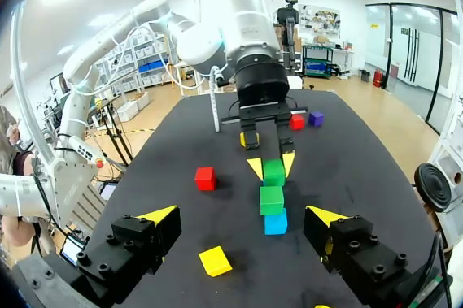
(1) To bring the yellow cube located at [215, 262] to the purple cube located at [316, 117], should the robot move it toward the left or the right side of the image?
Solution: right
(2) What depth direction, closer to the camera or farther from it, takes the red cube located at [206, 178] to the purple cube located at [316, 117]?
Solution: farther
(3) With respect to the camera, is the yellow cube located at [215, 262] moved farther or closer when it's brought to the purple cube located at [316, 117]?
Solution: farther
